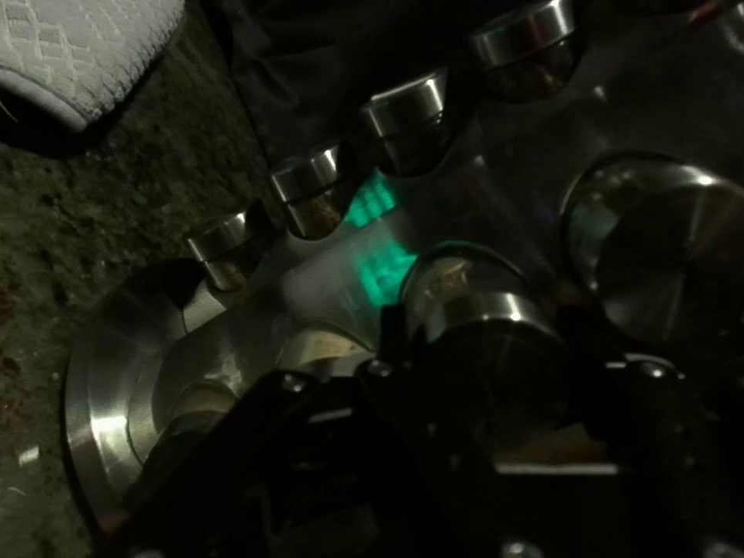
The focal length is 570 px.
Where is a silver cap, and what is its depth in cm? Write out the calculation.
Location: (410, 103)
Edge pixels: (365, 122), (446, 90)
Span in pixels = sqrt((446 - 365)^2 + (122 - 90)^2) = 87 px
Physical span: about 3.7 cm
Depth = focal length * physical span / span in pixels = 570 * 3.7 / 87 = 24.2 cm
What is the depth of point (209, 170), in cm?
43.7
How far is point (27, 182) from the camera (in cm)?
28.8
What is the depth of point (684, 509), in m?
0.077
